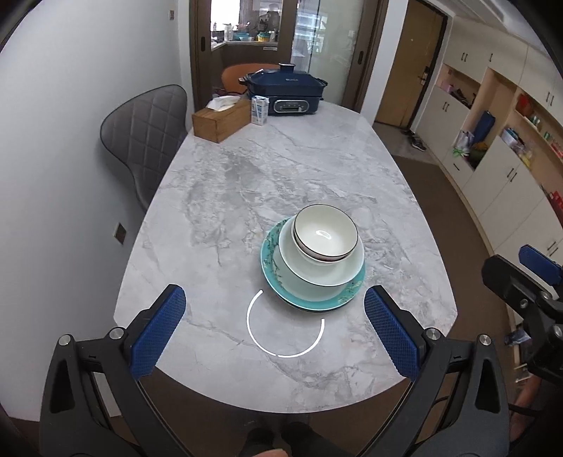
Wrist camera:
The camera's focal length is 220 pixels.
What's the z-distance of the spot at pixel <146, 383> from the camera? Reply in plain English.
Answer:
79.5 cm, roughly.
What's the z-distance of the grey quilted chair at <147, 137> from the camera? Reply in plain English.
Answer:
80.0 cm, roughly.
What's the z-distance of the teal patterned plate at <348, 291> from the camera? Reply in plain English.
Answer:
39.1 cm, roughly.
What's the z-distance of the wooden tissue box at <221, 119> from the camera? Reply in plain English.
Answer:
65.9 cm, roughly.
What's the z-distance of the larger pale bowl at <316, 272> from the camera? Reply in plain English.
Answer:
36.5 cm, roughly.
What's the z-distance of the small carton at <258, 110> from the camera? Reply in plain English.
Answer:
76.4 cm, roughly.
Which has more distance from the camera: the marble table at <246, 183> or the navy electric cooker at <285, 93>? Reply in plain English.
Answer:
The navy electric cooker is the more distant one.
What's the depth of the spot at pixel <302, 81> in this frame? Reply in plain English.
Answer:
Somewhere near 77.1 cm.
